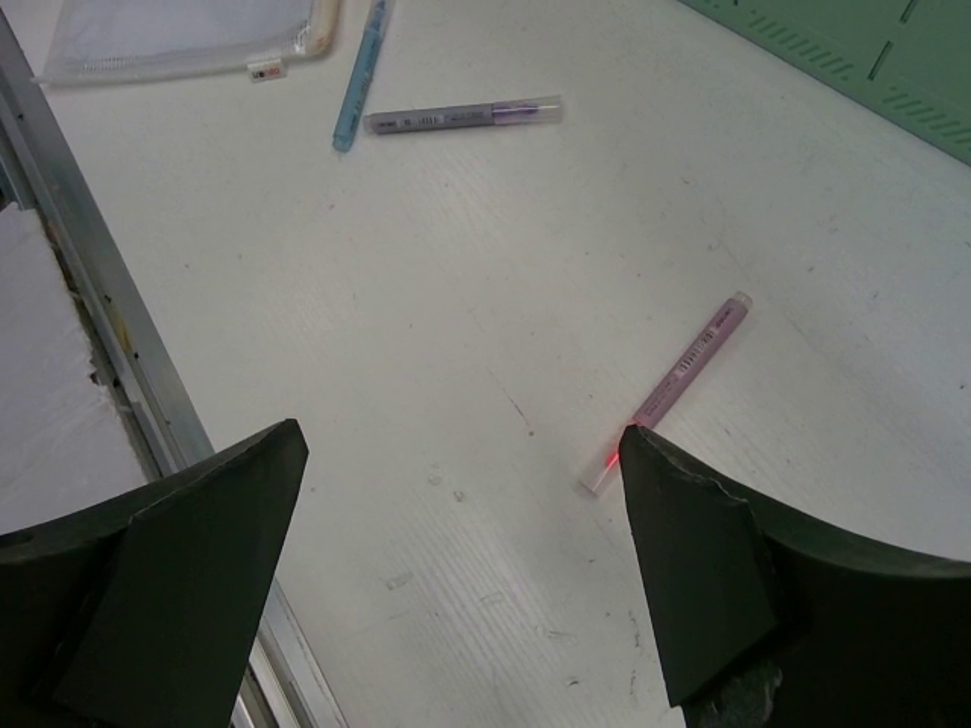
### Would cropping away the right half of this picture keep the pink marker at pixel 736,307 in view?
no

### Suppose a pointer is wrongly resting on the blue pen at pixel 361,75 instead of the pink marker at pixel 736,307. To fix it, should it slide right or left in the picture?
right

